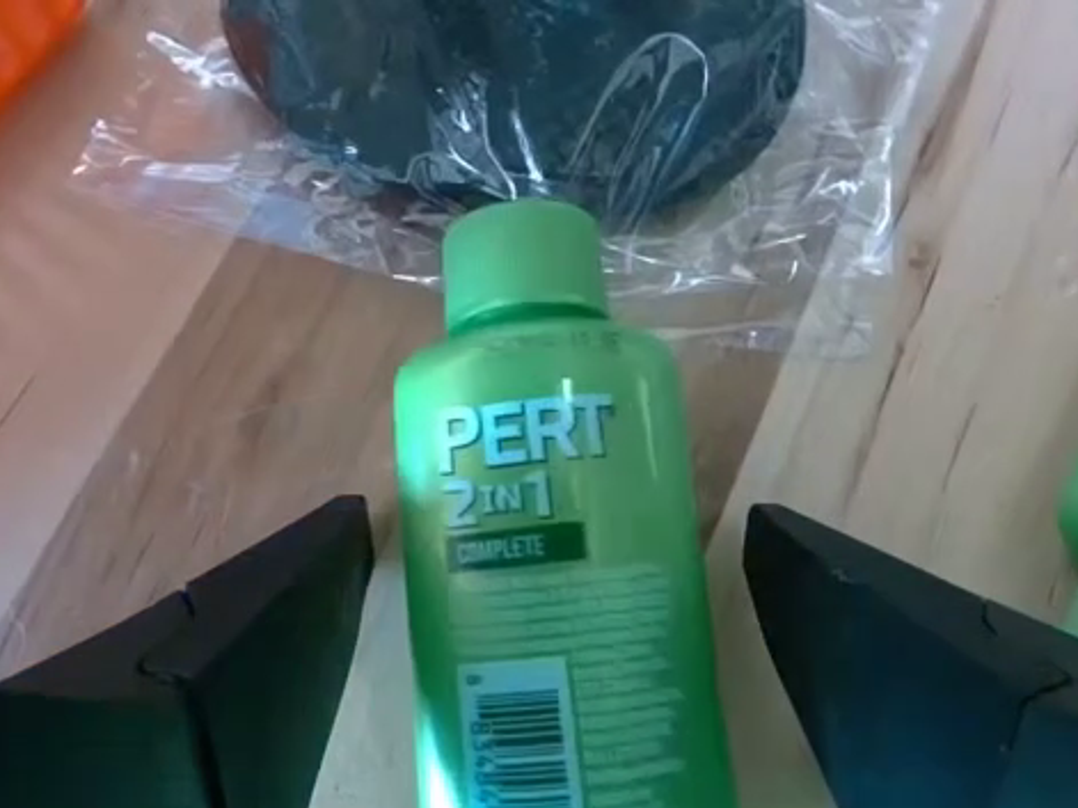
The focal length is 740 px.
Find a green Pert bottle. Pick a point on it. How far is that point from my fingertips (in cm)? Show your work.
Where the fingertips would meet: pixel (558, 547), depth ≈ 11.0 cm
Green Pert bottle: pixel (541, 571), depth ≈ 8.5 cm
Ahead = object depth - fingertip depth = 8.5 - 11.0 = -2.5 cm
Right of the fingertips ≈ -0.4 cm
Down from the fingertips ≈ -0.2 cm
Distance = √(ahead² + right² + down²) = √((-2.5)² + (-0.4)² + (-0.2)²) = 2.5 cm
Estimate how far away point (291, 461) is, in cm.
11.0
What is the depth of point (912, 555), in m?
0.112
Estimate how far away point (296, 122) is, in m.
0.118
